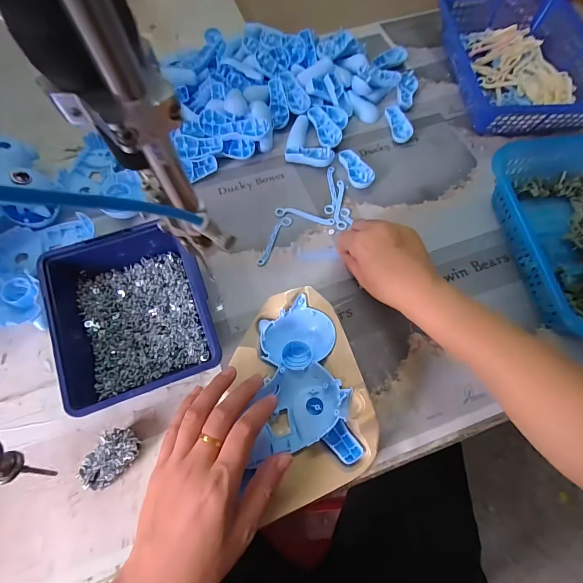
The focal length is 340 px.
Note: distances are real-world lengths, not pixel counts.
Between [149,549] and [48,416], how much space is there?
206 mm

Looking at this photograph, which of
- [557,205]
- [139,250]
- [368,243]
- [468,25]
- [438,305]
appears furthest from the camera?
[468,25]

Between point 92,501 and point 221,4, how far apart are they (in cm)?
81.1

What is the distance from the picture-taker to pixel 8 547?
0.303m

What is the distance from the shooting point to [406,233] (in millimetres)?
342

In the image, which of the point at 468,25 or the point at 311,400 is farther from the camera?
the point at 468,25

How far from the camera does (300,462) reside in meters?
0.298

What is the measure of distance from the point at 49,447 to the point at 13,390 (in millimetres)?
80

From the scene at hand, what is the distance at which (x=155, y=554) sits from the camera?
8.72 inches

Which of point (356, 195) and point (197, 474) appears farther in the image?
point (356, 195)

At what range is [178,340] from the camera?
36.5 centimetres

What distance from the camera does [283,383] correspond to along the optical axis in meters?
0.330

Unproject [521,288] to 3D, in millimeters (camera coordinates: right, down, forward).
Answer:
(271, -4, 401)

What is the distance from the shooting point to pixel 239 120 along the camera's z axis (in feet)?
1.556

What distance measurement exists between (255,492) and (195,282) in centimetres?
19.3

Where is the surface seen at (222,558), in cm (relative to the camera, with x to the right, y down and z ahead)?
(-4.6, 18.0, 23.0)

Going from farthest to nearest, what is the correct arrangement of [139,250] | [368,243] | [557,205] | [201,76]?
[201,76]
[557,205]
[139,250]
[368,243]

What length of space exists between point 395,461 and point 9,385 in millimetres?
411

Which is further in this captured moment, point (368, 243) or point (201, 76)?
point (201, 76)

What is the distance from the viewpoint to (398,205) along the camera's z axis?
1.506ft

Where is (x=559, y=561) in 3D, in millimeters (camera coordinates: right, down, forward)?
(665, 670, 845)

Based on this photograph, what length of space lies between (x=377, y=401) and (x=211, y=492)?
0.629 ft

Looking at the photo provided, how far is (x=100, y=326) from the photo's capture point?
361mm
